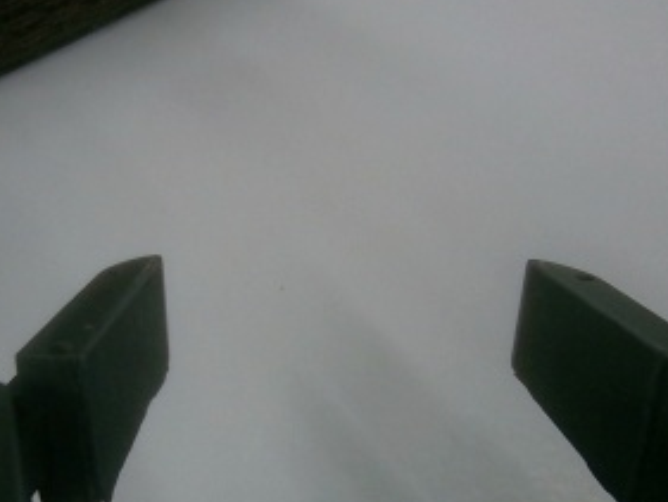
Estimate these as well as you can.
- The surface at (143, 160) — depth? Answer in a sentence.
- I'd say 264 millimetres.
- The surface at (367, 39) — depth? Answer in a sentence.
- I'd say 309 millimetres.
- The surface at (184, 227) — depth? Answer in a sentence.
- I'd say 236 millimetres.
